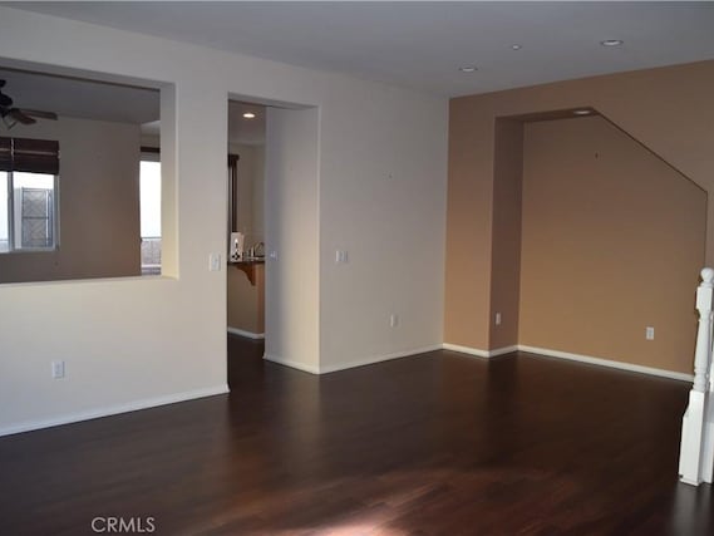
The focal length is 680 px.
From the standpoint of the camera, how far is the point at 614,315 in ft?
20.6

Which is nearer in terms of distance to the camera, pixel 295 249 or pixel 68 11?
pixel 68 11

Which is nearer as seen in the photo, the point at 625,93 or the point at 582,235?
the point at 625,93

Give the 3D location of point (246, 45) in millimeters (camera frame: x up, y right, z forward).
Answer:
(1576, -783, 4836)

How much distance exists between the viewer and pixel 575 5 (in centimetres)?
371

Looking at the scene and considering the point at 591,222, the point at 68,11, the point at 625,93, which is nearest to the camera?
the point at 68,11

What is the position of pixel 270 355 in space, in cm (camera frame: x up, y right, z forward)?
(-82, -80, 633)

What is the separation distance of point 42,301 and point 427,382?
2978mm

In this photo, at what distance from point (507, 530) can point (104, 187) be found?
22.7 ft

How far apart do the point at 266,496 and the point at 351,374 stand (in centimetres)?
255

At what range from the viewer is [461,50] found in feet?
15.7

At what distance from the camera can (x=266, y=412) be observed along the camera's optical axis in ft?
15.5

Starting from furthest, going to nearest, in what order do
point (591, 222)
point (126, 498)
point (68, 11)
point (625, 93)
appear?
point (591, 222), point (625, 93), point (68, 11), point (126, 498)

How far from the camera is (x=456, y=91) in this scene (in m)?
6.37

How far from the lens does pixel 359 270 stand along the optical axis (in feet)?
20.2

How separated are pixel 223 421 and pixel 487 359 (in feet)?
9.54

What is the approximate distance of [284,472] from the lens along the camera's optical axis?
12.0ft

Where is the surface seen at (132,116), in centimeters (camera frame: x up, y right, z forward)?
(173, -256, 781)

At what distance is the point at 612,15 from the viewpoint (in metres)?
3.89

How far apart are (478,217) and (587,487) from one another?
3513 mm

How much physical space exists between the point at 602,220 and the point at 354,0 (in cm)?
365

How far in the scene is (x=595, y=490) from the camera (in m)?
3.46

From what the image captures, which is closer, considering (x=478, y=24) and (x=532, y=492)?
(x=532, y=492)
